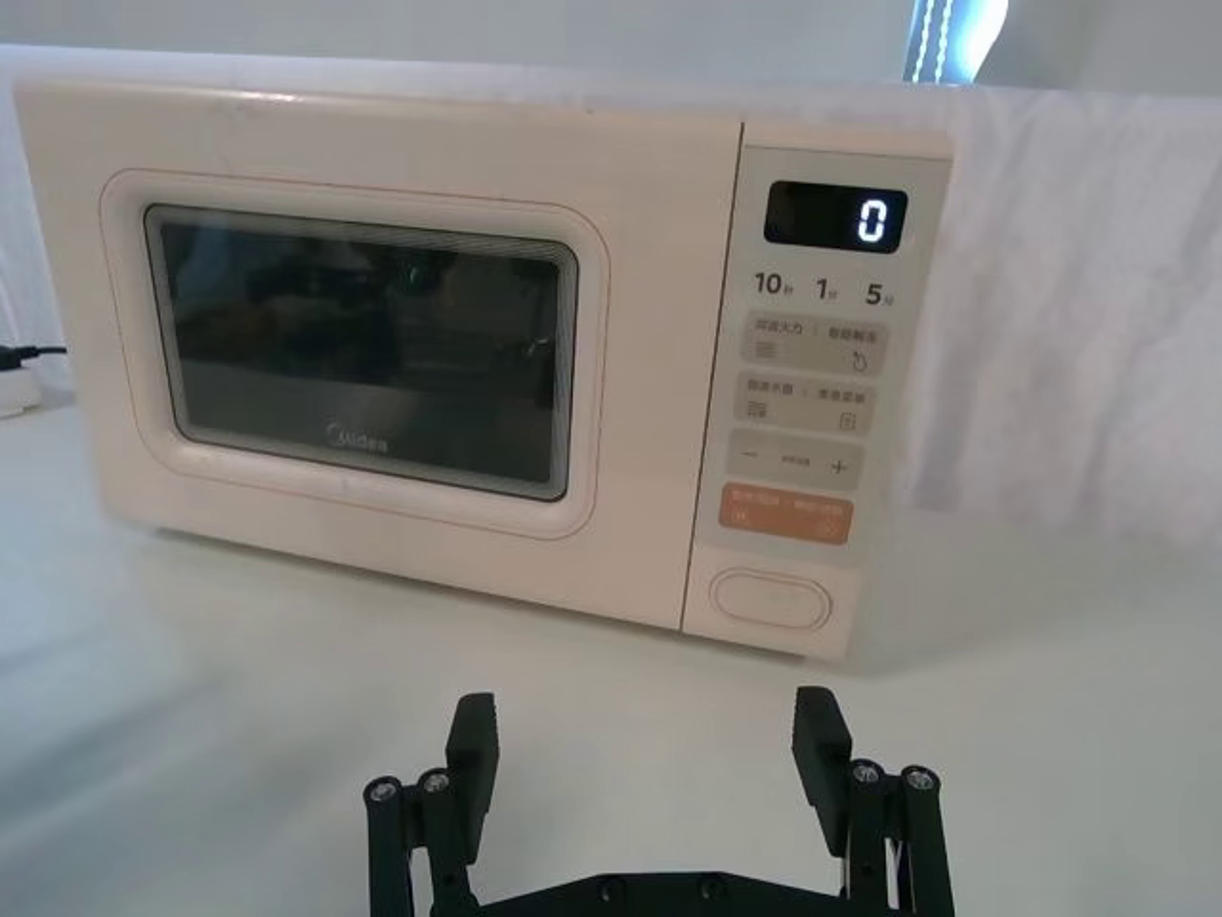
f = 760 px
The z-distance from the camera to the wide cream pill-shaped button at [774, 598] is 14.1 inches.
Lengthwise, the wide cream pill-shaped button at [774, 598] comes in at around 2.2 inches.
